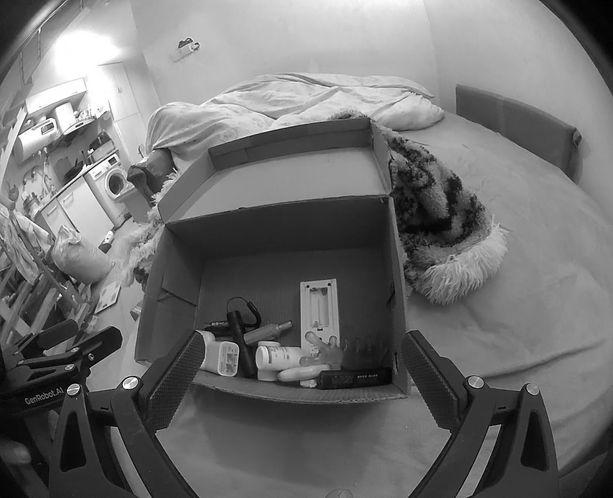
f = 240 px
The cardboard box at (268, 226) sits 271 millimetres from the camera.
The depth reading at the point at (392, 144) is 305 millimetres.
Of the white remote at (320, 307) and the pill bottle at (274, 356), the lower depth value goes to the pill bottle.
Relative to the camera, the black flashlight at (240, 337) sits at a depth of 273 millimetres.
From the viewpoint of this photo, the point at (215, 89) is 1223 millimetres away.
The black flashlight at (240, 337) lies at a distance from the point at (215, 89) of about 1713 millimetres.
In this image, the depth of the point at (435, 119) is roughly 888 millimetres.
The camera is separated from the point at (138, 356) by 204 millimetres.
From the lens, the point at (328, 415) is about 212 millimetres away.
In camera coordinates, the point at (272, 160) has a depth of 353 millimetres.
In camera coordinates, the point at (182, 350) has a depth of 86 millimetres.
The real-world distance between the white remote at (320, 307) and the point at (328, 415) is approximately 123 millimetres.
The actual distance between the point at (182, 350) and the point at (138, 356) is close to 193 millimetres.
